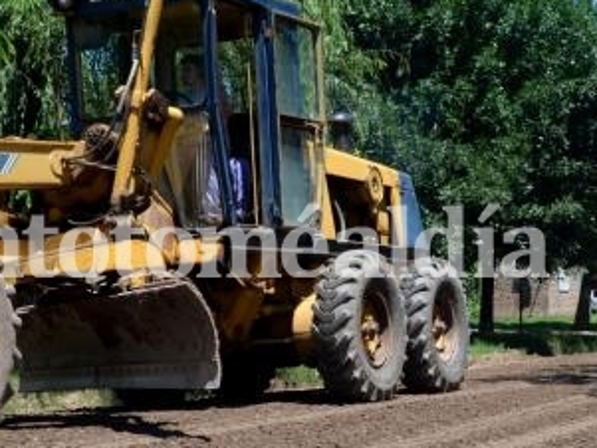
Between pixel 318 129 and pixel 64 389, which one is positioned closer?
pixel 64 389

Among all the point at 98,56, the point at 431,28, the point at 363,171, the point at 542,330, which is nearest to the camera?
the point at 98,56

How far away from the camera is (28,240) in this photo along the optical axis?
9.14 m

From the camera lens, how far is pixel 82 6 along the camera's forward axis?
1031 cm

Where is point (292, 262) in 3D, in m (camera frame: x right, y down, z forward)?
(-0.05, 0.33, 11.27)

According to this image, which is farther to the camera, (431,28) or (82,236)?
(431,28)

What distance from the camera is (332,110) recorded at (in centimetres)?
2114

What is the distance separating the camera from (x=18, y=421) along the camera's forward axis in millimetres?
9773

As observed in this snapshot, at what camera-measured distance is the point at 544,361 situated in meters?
21.5

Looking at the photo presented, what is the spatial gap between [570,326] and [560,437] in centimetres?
3356

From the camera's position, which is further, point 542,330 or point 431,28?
point 542,330

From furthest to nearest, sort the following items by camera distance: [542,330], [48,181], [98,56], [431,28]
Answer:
[542,330]
[431,28]
[98,56]
[48,181]

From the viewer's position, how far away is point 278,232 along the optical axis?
1094cm

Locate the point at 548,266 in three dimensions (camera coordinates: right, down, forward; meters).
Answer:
(5.40, 0.93, 28.71)

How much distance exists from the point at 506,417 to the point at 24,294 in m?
4.11

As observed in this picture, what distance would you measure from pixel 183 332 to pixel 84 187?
1.27 metres

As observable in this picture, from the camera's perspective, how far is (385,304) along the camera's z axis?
12075 millimetres

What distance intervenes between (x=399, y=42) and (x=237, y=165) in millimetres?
15616

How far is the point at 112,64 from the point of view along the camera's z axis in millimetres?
10354

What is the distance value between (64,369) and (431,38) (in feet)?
55.2

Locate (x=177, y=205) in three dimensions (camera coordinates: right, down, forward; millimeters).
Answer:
(-949, -148, 10188)

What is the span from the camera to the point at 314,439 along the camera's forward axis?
28.6 feet

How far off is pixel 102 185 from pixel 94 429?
1.75 m
